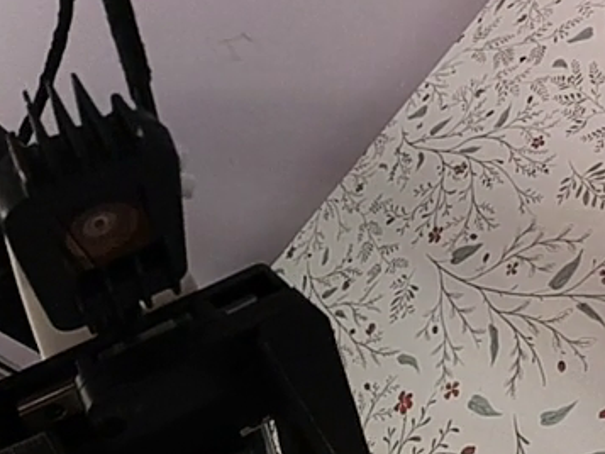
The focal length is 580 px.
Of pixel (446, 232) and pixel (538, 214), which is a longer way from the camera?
pixel (446, 232)
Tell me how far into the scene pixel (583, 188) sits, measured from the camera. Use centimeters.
40.7
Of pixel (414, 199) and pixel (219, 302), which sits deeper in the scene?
pixel (414, 199)
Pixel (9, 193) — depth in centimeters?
9.5
